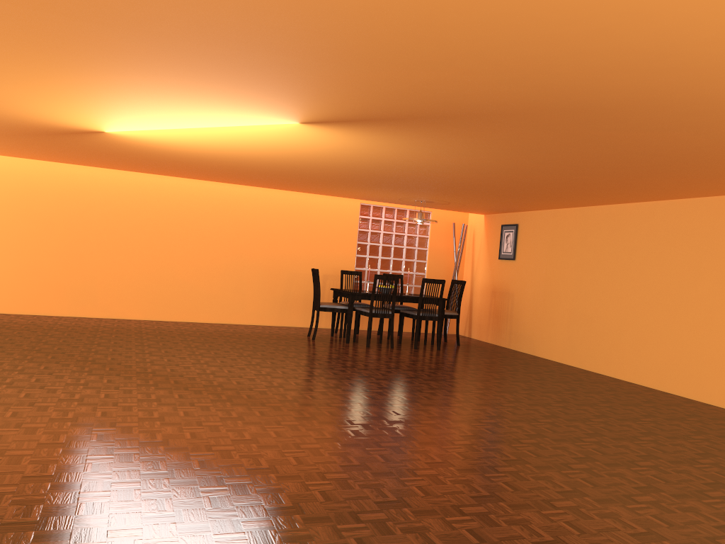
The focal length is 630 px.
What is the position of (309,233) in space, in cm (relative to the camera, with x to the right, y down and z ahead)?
(-70, -51, 824)

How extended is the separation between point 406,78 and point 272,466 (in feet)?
5.80

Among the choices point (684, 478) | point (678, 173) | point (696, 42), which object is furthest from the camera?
point (678, 173)

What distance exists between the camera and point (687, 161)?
3.93m

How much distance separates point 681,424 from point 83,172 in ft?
21.5

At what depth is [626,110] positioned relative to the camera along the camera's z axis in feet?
9.49

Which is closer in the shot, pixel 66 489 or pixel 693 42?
pixel 693 42

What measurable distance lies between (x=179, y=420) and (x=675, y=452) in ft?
8.97

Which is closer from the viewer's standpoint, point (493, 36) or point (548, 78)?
point (493, 36)

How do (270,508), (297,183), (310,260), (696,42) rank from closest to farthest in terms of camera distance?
1. (696,42)
2. (270,508)
3. (297,183)
4. (310,260)

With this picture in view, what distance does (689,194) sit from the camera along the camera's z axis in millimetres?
5250

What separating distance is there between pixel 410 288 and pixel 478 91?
610 cm

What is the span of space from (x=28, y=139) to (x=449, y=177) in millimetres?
3600

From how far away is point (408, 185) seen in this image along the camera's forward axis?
6.25 metres

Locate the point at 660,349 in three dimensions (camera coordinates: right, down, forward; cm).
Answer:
(268, 70, 565)

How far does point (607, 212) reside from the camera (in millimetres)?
6417

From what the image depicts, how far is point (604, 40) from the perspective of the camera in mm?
2081

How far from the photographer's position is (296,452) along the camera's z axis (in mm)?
2943

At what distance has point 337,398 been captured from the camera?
4171mm

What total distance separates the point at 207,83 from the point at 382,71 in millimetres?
939

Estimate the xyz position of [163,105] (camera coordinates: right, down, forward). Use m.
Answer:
(-1.14, -0.96, 3.60)

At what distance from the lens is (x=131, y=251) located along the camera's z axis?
24.6ft

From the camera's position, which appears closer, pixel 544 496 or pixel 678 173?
pixel 544 496
